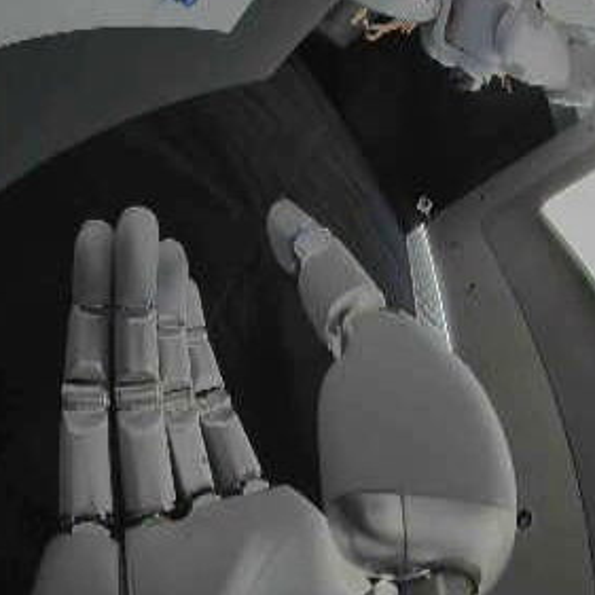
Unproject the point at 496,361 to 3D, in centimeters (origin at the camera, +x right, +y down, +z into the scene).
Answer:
(124.9, 29.1, 153.1)

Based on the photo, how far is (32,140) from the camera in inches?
6.29

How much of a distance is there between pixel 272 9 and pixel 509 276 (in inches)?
80.56

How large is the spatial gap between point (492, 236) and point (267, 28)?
2.209 meters

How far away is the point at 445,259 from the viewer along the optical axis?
2228 millimetres

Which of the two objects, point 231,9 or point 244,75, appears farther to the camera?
point 244,75

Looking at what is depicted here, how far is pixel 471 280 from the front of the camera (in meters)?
1.941

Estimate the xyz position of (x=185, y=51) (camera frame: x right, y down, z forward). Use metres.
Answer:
(-0.128, -0.241, 0.282)

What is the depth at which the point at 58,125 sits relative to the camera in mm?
180

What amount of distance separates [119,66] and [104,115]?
0.182 feet

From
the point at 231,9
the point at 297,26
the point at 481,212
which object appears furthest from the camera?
the point at 481,212

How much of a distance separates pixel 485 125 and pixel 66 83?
2737 mm

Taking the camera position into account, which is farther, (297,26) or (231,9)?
(297,26)

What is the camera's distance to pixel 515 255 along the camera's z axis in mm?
1740

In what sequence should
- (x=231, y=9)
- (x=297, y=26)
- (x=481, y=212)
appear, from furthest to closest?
1. (x=481, y=212)
2. (x=297, y=26)
3. (x=231, y=9)

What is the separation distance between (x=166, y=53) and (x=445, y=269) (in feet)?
7.673

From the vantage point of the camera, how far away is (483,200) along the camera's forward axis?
218.8 centimetres

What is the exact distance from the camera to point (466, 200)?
92.10 inches

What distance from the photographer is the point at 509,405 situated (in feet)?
4.439

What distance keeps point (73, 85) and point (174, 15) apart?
4.17 inches

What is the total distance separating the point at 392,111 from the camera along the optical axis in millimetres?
2118

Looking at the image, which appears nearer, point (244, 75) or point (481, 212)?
point (244, 75)

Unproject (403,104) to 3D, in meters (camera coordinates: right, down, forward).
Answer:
(0.871, -1.251, 2.064)
